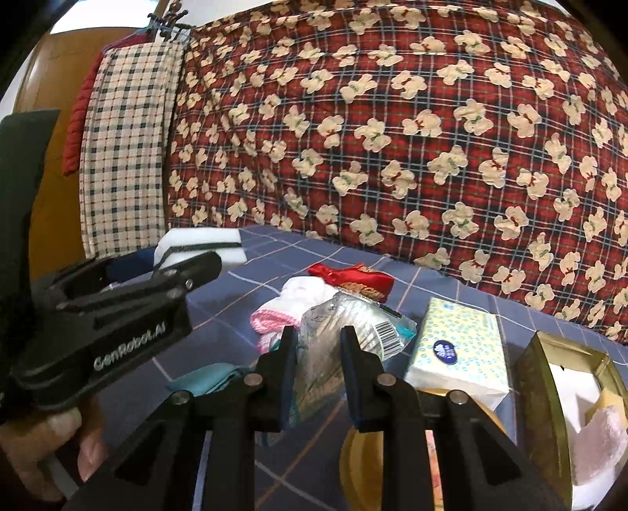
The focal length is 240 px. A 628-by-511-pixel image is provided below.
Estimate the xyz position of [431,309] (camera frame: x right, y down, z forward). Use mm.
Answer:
(124, 42, 238)

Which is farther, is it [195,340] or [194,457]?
[195,340]

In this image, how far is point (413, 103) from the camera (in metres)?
0.35

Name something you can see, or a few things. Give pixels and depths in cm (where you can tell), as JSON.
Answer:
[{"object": "tissue pack", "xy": [459, 350], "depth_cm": 17.4}, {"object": "round yellow can", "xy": [353, 452], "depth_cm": 10.9}, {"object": "open gold tin", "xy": [546, 377]}, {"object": "red pouch", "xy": [349, 277], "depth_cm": 29.7}]

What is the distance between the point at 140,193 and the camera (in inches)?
28.11

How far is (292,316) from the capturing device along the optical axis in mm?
213

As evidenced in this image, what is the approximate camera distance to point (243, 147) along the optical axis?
593mm

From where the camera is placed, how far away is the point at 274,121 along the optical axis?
510 millimetres

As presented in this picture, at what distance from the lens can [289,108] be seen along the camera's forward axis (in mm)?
479

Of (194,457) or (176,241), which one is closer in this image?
(194,457)

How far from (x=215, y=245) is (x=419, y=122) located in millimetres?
424

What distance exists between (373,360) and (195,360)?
0.19 metres

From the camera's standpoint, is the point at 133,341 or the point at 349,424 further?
the point at 349,424

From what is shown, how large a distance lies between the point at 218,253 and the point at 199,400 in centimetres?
10.4

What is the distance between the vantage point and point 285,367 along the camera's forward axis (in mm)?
88

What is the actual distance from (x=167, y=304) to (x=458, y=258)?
49.2cm

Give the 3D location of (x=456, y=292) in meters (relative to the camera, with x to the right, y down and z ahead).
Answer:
(0.260, 0.040, 0.394)

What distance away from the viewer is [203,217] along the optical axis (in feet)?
2.58
